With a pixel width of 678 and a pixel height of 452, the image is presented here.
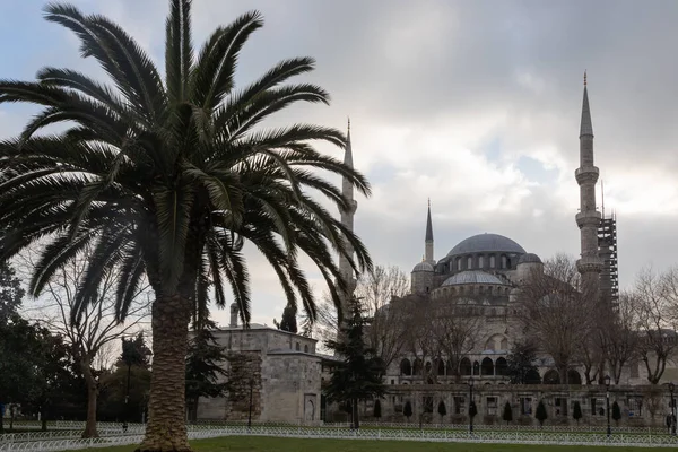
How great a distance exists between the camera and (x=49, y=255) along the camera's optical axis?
49.0 ft

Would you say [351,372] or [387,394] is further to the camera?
[387,394]

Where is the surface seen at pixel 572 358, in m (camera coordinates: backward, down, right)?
(-53.47, 10.26, 18.04)

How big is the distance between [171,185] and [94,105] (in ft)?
6.92

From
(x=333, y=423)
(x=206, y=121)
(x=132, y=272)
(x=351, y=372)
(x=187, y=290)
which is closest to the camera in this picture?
(x=206, y=121)

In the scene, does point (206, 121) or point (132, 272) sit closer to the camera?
point (206, 121)

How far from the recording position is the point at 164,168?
43.6 ft

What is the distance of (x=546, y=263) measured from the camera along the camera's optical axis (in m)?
54.2

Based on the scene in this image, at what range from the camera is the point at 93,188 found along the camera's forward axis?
39.0 ft

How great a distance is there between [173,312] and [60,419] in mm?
39548

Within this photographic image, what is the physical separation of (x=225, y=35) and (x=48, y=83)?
3.53 meters

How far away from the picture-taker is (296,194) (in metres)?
12.0

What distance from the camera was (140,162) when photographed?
1320 centimetres

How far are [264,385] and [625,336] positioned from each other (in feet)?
79.7

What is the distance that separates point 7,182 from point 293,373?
33.7 metres

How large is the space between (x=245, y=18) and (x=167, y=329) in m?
6.31

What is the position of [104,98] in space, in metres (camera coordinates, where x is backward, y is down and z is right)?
(-13.38, -2.46, -4.54)

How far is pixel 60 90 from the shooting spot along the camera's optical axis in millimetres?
12930

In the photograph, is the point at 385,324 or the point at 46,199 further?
the point at 385,324

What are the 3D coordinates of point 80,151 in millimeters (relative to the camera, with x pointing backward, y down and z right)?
(-13094, -1401, -4888)

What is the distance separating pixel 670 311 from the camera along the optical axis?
4297 cm

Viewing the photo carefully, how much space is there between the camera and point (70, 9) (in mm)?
12789

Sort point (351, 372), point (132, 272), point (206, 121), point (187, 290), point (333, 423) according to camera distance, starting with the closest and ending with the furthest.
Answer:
point (206, 121), point (187, 290), point (132, 272), point (351, 372), point (333, 423)
